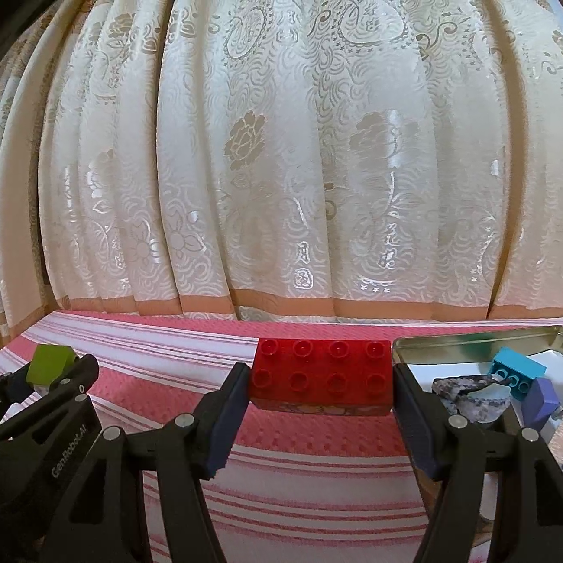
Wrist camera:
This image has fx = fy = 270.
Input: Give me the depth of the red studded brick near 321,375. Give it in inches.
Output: approx. 4.2 in
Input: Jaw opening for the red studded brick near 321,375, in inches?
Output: approx. 1.3 in
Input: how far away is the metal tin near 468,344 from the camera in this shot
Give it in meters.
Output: approx. 0.266 m
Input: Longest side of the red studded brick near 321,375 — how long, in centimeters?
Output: approx. 5.9 cm
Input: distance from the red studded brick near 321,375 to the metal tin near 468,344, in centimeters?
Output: approx. 23.3 cm
